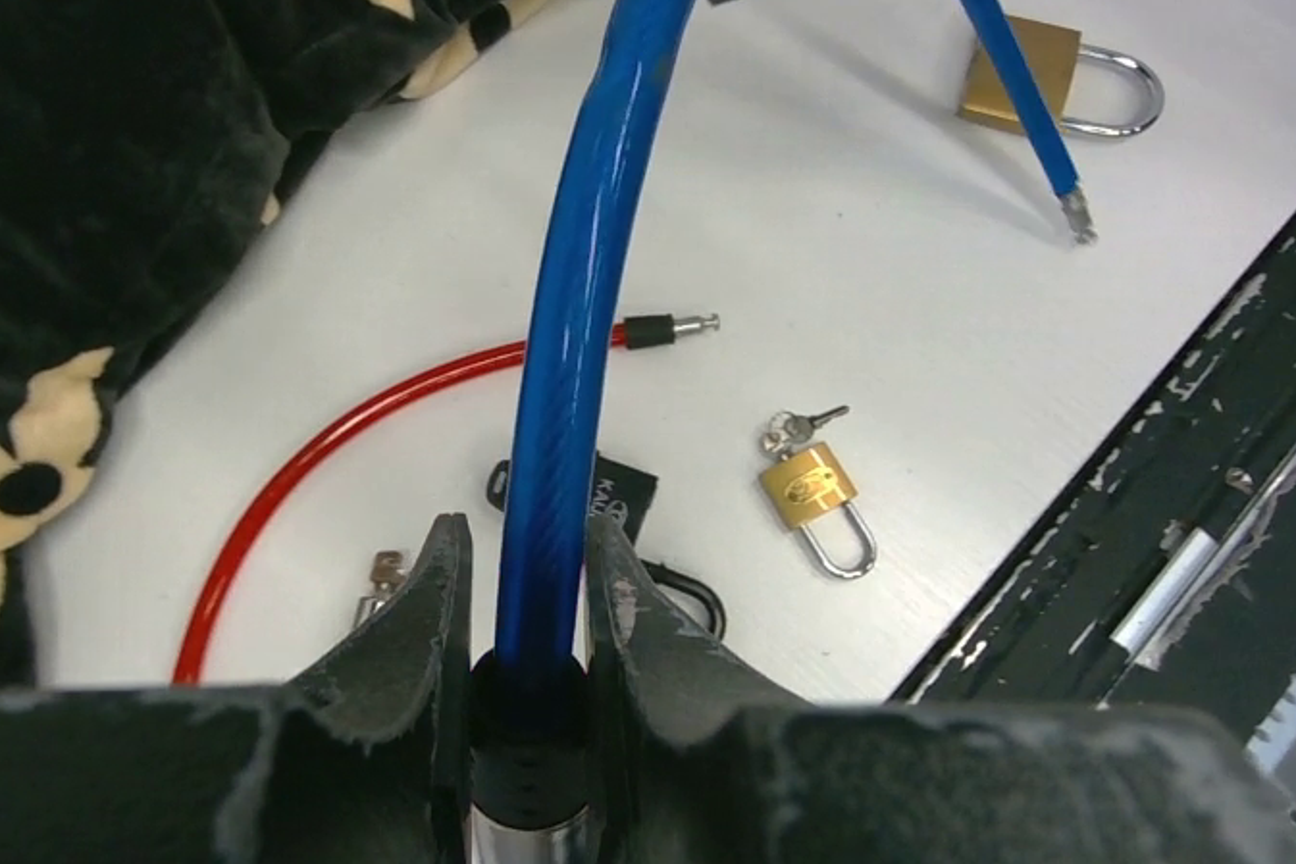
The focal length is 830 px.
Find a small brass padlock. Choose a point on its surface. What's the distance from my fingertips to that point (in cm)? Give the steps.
Where the fingertips would meet: pixel (537, 528), depth ≈ 14.9 cm
Small brass padlock: pixel (809, 487), depth ≈ 40.0 cm
Ahead = object depth - fingertip depth = 40.0 - 14.9 = 25.1 cm
Right of the fingertips ≈ 12.8 cm
Down from the fingertips ≈ 1.2 cm
Straight-line distance = sqrt(ahead^2 + right^2 + down^2) = sqrt(25.1^2 + 12.8^2 + 1.2^2) = 28.2 cm
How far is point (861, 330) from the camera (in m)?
0.43
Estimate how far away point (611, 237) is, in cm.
10.8
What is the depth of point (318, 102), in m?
0.43
